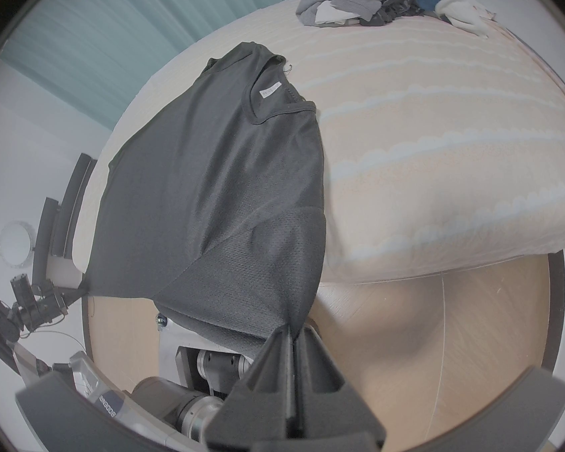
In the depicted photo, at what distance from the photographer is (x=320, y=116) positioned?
0.17 meters

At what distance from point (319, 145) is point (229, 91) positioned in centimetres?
20.6

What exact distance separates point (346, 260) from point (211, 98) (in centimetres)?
33.3

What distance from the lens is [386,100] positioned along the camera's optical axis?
14.5cm

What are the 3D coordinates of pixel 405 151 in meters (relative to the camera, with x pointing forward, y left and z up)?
(0.123, -0.105, 0.066)

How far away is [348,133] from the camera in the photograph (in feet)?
0.49

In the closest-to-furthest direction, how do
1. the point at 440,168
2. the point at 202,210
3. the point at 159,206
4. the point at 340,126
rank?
the point at 440,168 → the point at 340,126 → the point at 202,210 → the point at 159,206

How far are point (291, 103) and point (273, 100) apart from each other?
0.03m

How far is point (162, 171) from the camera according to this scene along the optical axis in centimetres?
26.3

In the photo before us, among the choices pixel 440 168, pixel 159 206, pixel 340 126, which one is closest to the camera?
pixel 440 168

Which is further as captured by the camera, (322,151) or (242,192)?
(242,192)

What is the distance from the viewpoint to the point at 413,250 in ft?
0.39

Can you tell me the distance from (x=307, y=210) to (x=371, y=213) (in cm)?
5.1

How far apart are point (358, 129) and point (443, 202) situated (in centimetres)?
10.2

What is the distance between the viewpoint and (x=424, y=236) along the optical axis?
0.368 ft

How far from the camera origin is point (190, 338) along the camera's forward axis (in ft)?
1.12

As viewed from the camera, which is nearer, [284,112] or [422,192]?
[422,192]

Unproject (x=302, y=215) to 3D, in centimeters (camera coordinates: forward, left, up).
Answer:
(12.5, -1.4, 0.8)

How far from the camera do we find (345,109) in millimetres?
159

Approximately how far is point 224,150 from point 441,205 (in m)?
0.23

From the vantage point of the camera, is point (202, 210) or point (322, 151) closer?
point (322, 151)

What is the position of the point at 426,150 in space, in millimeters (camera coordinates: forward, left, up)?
(116, -125, 68)

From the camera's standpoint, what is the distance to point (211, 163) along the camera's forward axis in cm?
19.7
